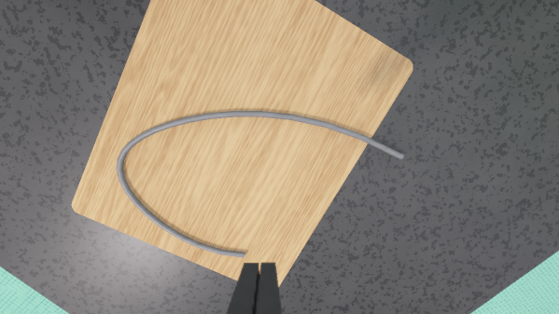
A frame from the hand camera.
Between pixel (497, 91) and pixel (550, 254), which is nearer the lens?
pixel (497, 91)
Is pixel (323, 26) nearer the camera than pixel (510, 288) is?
yes
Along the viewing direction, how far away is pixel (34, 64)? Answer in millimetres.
approx. 234 mm
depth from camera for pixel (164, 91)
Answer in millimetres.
approx. 242 mm
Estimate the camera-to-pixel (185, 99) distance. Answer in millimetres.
approx. 244 mm
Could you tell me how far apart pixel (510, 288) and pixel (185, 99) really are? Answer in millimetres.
approx. 1799 mm
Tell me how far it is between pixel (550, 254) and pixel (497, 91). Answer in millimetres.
approx. 206 mm
